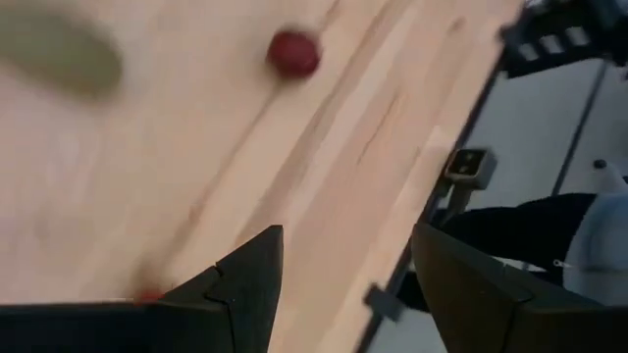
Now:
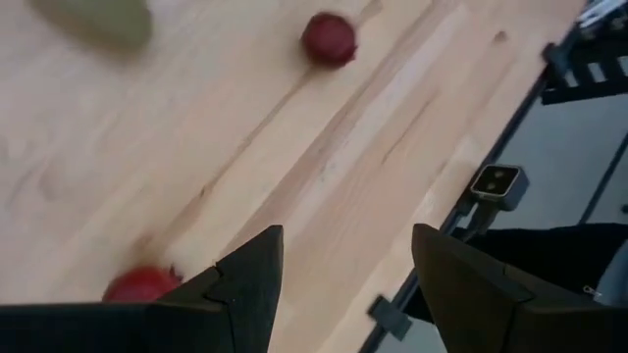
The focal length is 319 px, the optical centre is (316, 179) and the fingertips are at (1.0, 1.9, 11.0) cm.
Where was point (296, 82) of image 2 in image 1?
[268, 97]
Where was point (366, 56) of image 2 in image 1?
[331, 60]
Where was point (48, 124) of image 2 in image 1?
[33, 172]
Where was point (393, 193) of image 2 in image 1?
[374, 186]
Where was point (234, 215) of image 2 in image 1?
[227, 226]
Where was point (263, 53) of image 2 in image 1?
[232, 75]
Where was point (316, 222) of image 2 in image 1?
[306, 222]
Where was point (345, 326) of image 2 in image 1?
[345, 317]
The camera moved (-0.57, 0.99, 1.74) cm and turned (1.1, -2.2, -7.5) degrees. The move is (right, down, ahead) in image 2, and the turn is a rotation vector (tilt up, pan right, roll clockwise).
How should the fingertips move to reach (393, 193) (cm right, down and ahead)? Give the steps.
Same point in image 1: (374, 186)
Lens distortion: small
Corrected for the turn = (374, 186) rotated by (-1.1, 2.2, 7.5) degrees = (385, 201)
Disparity in x = 385 - 393 = -8 px, too small to triangulate
Estimated depth: about 34.3 cm
Right of the camera = (x - centre x) * depth / focal length = (393 - 316) * 34.3 / 319 = 8.3 cm
Down from the camera = (y - centre y) * depth / focal length = (193 - 179) * 34.3 / 319 = 1.5 cm
From the fingertips = (right, down, depth) - fingertips = (8.3, 1.5, 34.3) - (1.0, 1.9, 11.0) = (7.3, -0.4, 23.3) cm
Is that point where the fingertips would close? no
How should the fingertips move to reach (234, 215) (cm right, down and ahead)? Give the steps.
Same point in image 1: (227, 226)
Lens distortion: small
Corrected for the turn = (227, 226) rotated by (-1.1, 2.2, 7.5) degrees = (234, 221)
Disparity in y = 221 - 215 = 6 px, too small to triangulate
Estimated depth: about 27.3 cm
Right of the camera = (x - centre x) * depth / focal length = (234 - 316) * 27.3 / 319 = -7.0 cm
Down from the camera = (y - centre y) * depth / focal length = (215 - 179) * 27.3 / 319 = 3.1 cm
From the fingertips = (right, down, depth) - fingertips = (-7.0, 3.1, 27.3) - (1.0, 1.9, 11.0) = (-8.0, 1.2, 16.3) cm
Is that point where the fingertips would close? no
